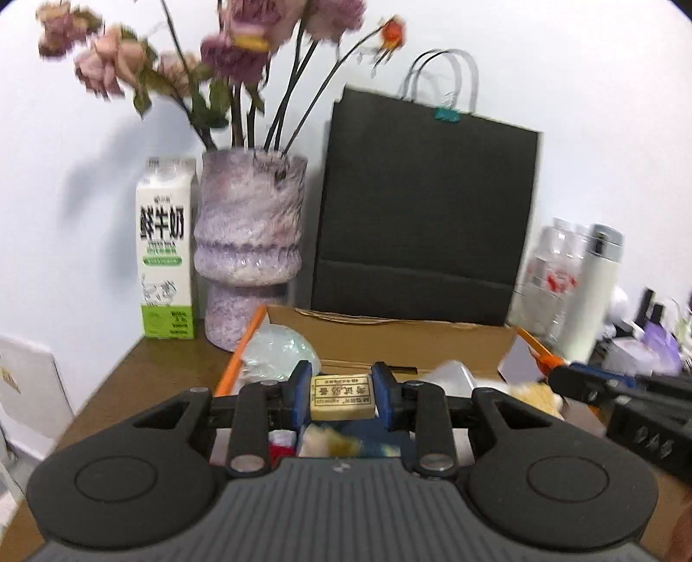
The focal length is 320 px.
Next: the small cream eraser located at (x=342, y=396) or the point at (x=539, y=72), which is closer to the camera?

small cream eraser located at (x=342, y=396)

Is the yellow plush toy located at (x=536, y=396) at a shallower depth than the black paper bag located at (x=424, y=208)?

yes

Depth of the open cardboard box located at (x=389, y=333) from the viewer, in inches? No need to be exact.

15

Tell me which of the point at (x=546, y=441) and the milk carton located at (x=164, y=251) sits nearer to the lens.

point at (x=546, y=441)

